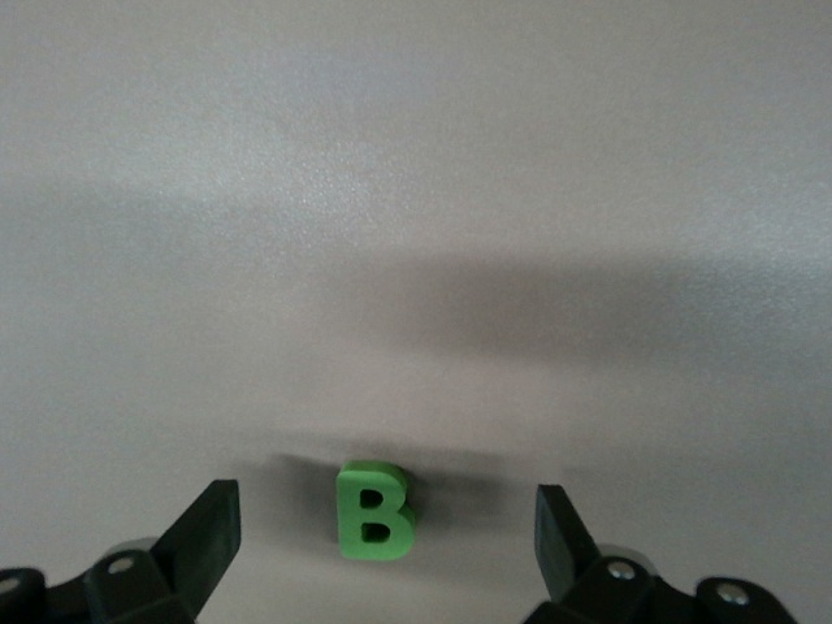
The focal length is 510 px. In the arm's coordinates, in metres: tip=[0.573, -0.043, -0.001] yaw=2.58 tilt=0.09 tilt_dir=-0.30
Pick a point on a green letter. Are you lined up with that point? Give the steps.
Green letter: at (377, 525)
Going straight down, the gripper lands at: (388, 508)
Error right in the picture ≈ -0.004 m
Error up in the picture ≈ -0.007 m
Picture right, in the arm's axes = (cos(yaw), sin(yaw)) = (cos(2.58), sin(2.58)) = (-0.846, 0.533)
Picture up, in the arm's axes = (-sin(yaw), cos(yaw)) = (-0.533, -0.846)
Move = error right × picture right + error up × picture up = -0.004 × (-0.846, 0.533) + (-0.007) × (-0.533, -0.846) = (0.007, 0.004) m
Goal = tip + move = (0.573, -0.043) + (0.007, 0.004) = (0.580, -0.039) m
Length of the move = √(0.007² + 0.004²) = 0.008 m
Lined up (within 0.02 m)? 0.008 < 0.02, so yes
